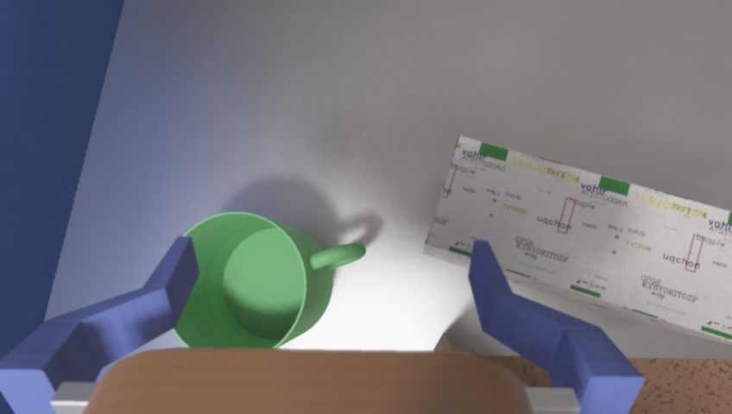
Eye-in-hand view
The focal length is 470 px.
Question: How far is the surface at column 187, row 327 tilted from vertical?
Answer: 0 degrees

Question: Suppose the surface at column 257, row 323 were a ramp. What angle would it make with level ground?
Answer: 0 degrees

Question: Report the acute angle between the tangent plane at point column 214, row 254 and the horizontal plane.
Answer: 90 degrees

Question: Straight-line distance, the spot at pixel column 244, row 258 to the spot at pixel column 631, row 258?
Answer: 27 centimeters

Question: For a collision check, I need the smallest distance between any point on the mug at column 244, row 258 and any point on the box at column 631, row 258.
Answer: 4 centimeters

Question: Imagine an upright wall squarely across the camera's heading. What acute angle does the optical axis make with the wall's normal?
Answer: 80 degrees

